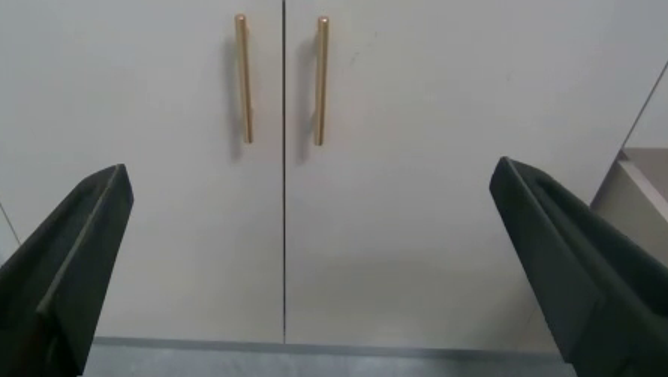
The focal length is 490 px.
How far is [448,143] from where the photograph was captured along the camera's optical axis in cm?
58.8

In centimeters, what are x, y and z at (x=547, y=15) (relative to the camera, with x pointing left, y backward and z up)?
(-20.6, -49.6, 16.8)

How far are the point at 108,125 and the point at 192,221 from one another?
0.176m

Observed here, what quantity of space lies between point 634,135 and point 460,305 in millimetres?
349

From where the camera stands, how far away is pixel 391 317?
2.641ft

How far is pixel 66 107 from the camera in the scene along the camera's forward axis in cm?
52.8

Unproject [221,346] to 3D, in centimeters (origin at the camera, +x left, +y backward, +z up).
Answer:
(22.8, -93.5, -31.8)

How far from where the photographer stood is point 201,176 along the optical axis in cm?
60.3

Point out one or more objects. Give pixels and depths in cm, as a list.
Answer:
- cabinet doors (273,149): 58.3 cm

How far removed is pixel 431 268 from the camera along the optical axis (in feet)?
2.389

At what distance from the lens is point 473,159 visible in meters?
0.604

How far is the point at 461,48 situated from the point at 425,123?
9.3 cm

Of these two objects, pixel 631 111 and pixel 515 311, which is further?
pixel 515 311

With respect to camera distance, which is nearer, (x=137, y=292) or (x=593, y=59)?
(x=593, y=59)

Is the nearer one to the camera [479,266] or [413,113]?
[413,113]

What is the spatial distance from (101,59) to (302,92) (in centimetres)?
22.1

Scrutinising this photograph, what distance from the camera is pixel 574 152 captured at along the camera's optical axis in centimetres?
60.2

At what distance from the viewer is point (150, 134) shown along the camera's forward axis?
55.9 cm
